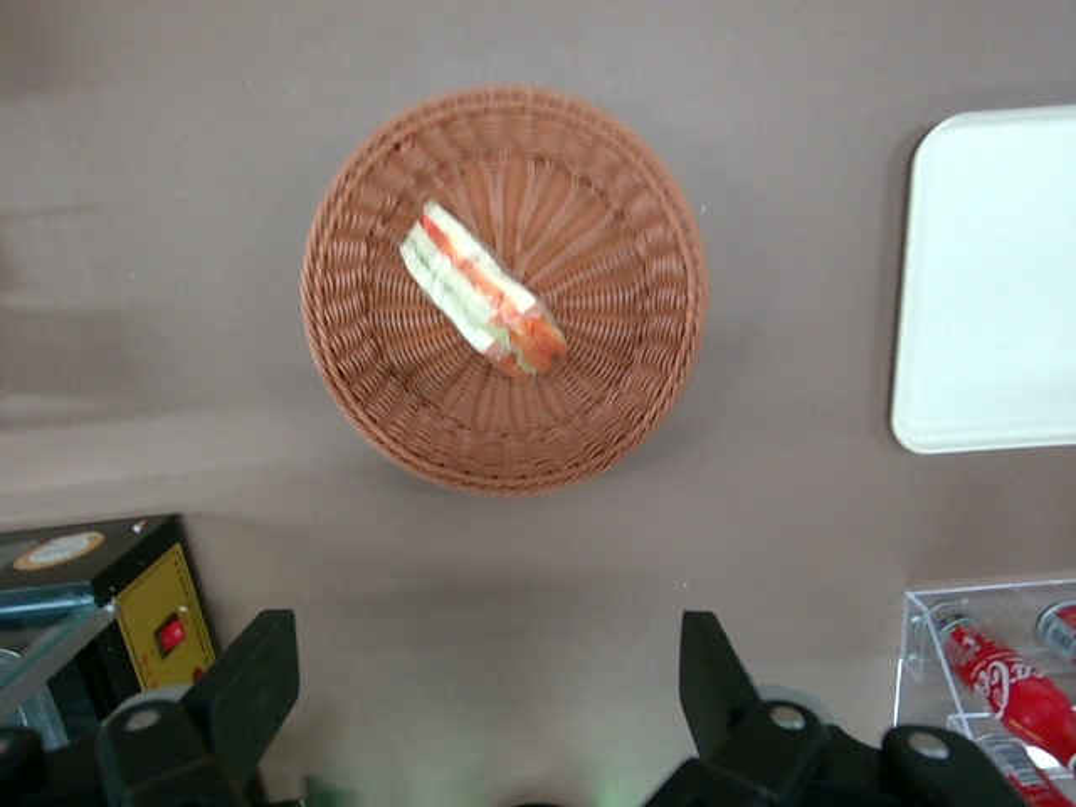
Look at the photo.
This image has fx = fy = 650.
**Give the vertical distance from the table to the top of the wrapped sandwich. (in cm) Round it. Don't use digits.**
twelve centimetres

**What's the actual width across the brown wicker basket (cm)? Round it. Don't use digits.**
twenty-nine centimetres

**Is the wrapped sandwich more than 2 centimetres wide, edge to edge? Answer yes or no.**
yes

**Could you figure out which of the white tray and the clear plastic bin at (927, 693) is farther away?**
the clear plastic bin

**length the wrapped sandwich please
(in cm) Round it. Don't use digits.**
fourteen centimetres

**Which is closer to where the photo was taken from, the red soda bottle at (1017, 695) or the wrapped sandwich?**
the wrapped sandwich

